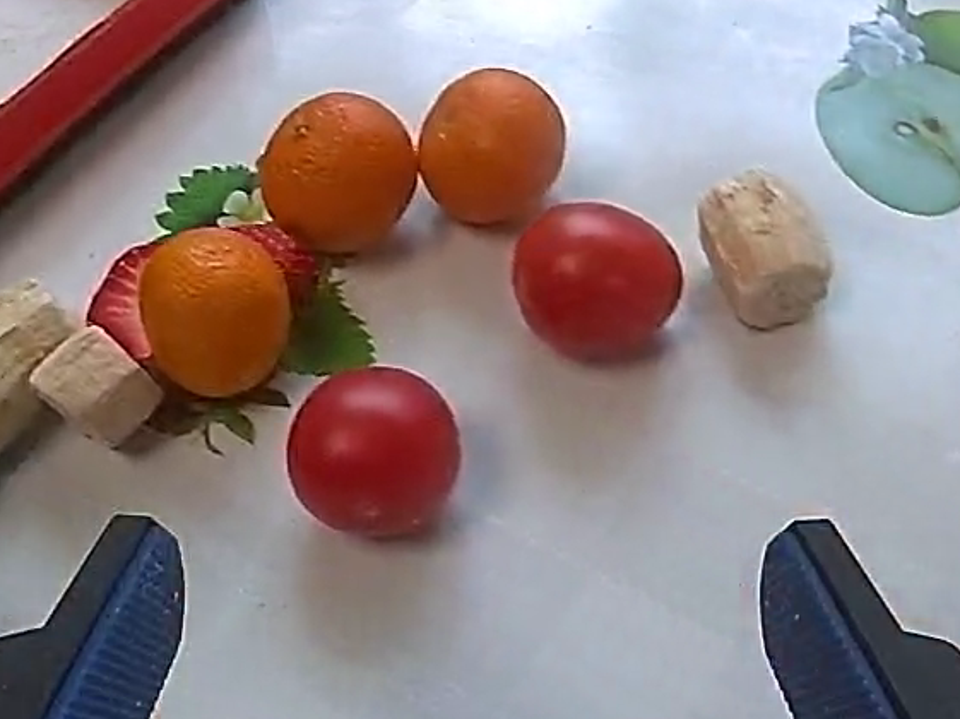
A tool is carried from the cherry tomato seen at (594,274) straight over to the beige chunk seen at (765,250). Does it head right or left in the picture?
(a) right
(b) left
(a)
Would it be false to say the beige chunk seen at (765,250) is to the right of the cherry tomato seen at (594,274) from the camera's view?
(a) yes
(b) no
(b)
